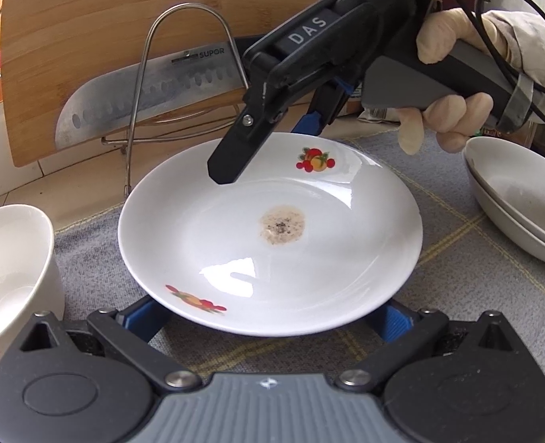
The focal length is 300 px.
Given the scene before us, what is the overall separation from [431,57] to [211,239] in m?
0.168

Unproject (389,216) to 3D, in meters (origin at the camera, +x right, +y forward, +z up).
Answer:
(0.069, 0.165, 0.003)

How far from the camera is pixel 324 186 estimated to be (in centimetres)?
20.7

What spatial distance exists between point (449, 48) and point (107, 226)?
26.0 centimetres

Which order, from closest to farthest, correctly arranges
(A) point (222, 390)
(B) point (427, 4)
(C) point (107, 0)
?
1. (A) point (222, 390)
2. (B) point (427, 4)
3. (C) point (107, 0)

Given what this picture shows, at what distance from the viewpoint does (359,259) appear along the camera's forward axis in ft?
0.519

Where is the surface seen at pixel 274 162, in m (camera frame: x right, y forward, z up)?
(0.002, 0.220, 0.044)

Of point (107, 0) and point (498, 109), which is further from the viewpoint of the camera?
point (107, 0)

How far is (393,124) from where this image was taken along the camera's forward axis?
361 mm

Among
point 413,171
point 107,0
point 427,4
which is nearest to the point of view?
point 427,4

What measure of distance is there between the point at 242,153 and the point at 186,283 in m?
0.070

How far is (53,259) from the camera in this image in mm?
119

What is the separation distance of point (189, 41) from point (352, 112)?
238mm

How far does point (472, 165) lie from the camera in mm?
199

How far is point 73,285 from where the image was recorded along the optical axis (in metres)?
0.158

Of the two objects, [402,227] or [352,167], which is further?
[352,167]

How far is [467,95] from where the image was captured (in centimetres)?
14.2

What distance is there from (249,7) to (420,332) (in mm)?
297

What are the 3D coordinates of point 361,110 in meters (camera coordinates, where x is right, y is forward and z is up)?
(0.121, 0.370, 0.151)

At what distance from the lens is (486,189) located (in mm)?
178

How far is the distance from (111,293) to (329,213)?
14.6 centimetres

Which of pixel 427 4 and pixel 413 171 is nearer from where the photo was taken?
pixel 427 4

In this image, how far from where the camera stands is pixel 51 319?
0.250 feet
